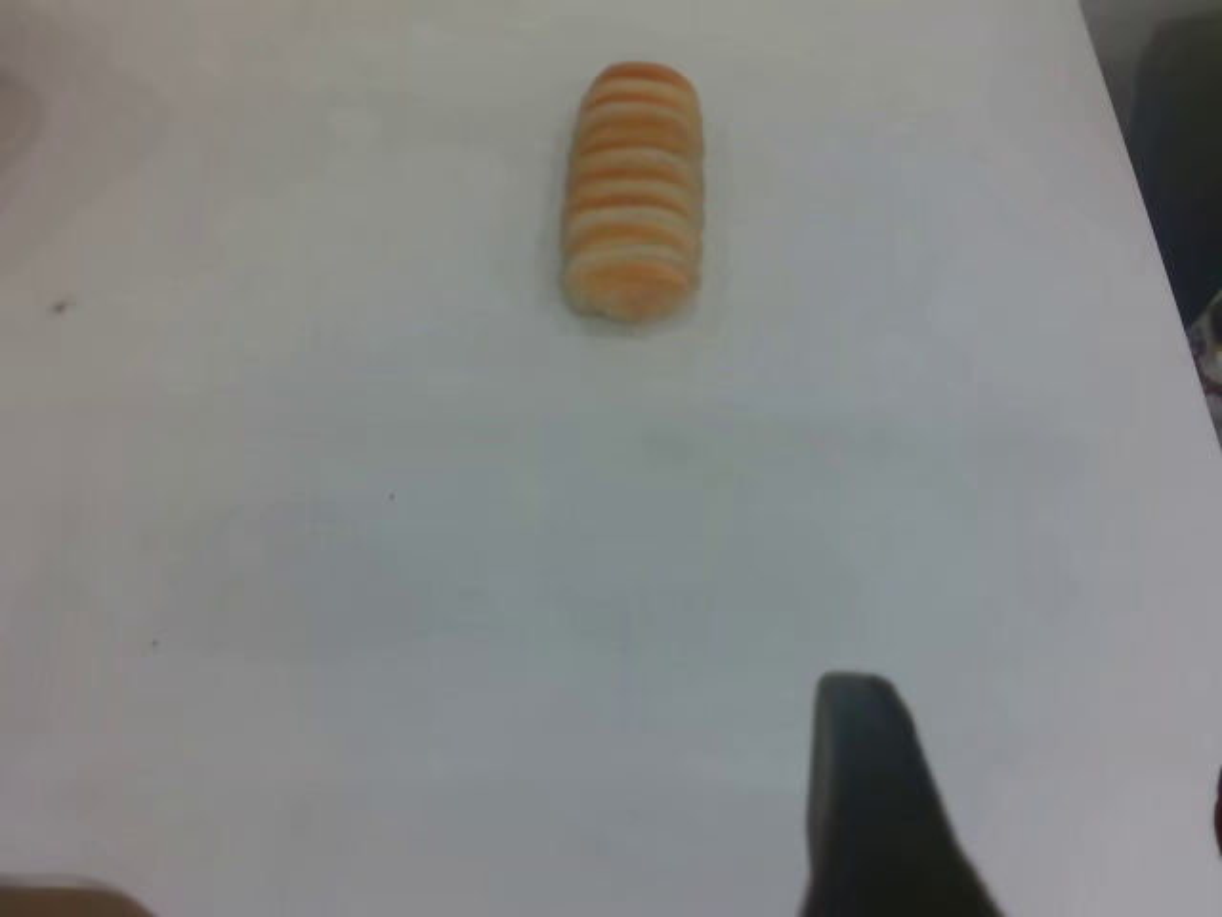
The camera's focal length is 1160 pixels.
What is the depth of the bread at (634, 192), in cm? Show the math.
Physical size ≈ 6.2 cm
Opposite edges: (567, 188), (702, 197)
Apparent size = √((702 - 567)² + (197 - 188)²) = 135 px
Distance from the camera = focal length · physical size / apparent size = 1160 · 6.2 / 135 = 53.3 cm
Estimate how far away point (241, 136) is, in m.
0.570
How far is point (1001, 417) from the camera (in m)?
0.511
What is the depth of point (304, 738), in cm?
41.9
